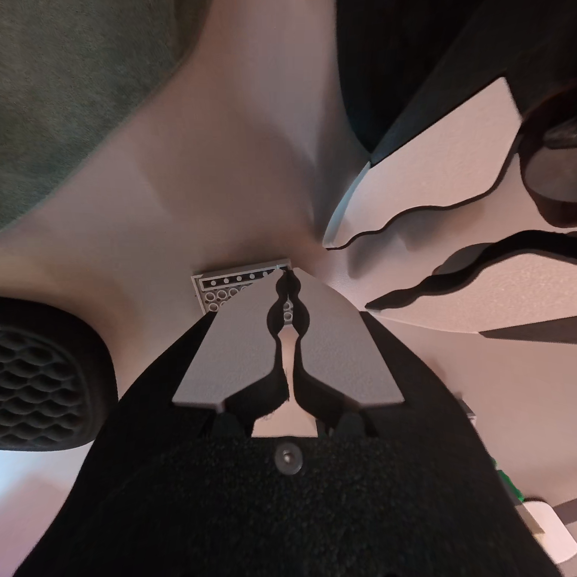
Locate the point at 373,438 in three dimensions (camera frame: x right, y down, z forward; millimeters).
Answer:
(20, 35, 57)

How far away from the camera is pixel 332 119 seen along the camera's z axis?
131 mm

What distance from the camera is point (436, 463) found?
0.052m

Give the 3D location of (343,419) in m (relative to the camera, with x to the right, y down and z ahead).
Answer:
(0.014, 0.032, 0.059)

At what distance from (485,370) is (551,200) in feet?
0.519

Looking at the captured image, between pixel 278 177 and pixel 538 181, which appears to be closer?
pixel 538 181

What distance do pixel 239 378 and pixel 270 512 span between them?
32 millimetres

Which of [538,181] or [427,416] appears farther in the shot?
[538,181]

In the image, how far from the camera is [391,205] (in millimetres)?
96

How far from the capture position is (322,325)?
0.291 ft

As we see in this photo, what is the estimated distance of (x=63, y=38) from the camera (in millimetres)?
90

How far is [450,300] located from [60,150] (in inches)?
7.67

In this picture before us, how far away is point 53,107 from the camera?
0.106 metres

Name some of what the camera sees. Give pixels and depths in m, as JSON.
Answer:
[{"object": "upside-down grey studded plate", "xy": [218, 288], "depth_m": 0.155}]

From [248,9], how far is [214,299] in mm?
149

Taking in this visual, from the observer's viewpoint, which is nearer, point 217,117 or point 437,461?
point 437,461

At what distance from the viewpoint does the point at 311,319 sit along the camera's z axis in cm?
9.2

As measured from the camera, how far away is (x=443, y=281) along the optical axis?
4.14 inches
